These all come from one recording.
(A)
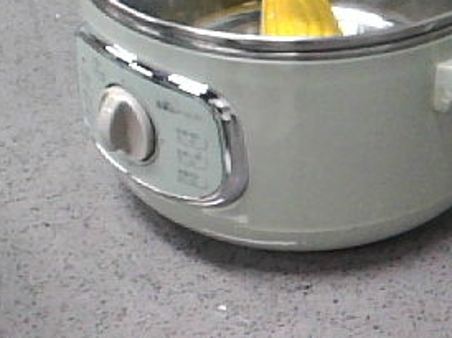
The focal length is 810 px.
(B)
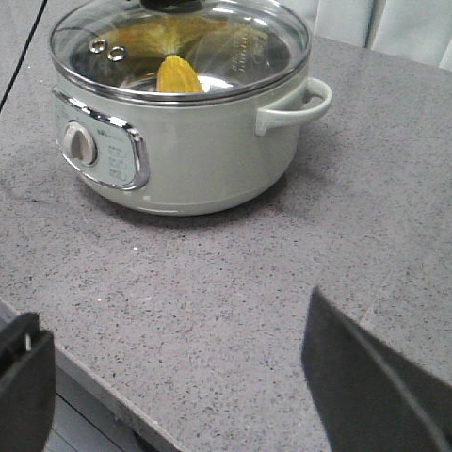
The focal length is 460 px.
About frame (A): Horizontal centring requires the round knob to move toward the right.
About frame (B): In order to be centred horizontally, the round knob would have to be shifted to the right.
